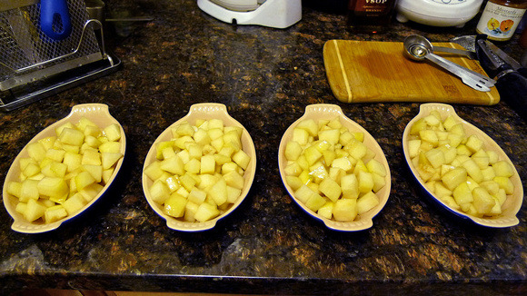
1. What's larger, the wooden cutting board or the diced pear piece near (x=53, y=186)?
The wooden cutting board.
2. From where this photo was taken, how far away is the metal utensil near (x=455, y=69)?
Approximately 20.6 in.
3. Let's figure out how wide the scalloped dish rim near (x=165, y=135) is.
Approximately 4.5 in.
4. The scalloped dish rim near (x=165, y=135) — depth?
Approximately 15.9 in.
